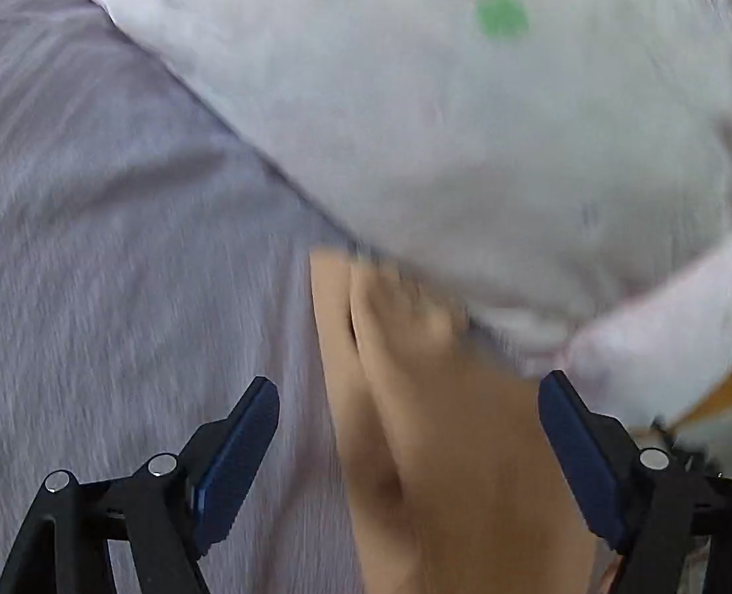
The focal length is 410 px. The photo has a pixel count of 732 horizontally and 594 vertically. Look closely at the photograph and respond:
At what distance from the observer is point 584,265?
25.9cm

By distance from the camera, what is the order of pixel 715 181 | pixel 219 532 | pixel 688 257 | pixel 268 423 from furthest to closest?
pixel 688 257 > pixel 715 181 > pixel 268 423 > pixel 219 532

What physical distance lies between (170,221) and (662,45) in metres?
0.252

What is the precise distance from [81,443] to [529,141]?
0.218 m

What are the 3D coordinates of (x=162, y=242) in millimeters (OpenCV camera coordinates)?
(-75, -19, 134)

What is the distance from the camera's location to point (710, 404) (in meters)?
1.214

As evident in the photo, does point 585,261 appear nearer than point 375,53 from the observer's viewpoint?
No

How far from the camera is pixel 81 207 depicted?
109 mm

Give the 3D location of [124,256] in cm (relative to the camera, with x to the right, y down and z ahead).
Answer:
(-8.3, -1.3, 12.1)

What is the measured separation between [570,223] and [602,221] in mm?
27

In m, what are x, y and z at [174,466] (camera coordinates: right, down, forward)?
(-0.042, 0.037, 0.076)

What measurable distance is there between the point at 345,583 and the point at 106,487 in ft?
0.388

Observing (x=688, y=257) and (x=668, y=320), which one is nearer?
(x=688, y=257)

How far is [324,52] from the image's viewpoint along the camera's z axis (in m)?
0.143

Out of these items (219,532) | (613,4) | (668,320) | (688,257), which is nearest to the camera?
(219,532)

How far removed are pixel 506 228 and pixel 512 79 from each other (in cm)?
9.0

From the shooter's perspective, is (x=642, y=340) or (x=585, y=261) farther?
(x=642, y=340)

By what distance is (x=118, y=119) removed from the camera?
0.409ft

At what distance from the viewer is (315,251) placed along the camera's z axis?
0.197m

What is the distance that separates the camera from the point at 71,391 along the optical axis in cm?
9.4

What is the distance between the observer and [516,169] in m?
0.187

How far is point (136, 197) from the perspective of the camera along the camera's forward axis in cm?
12.8
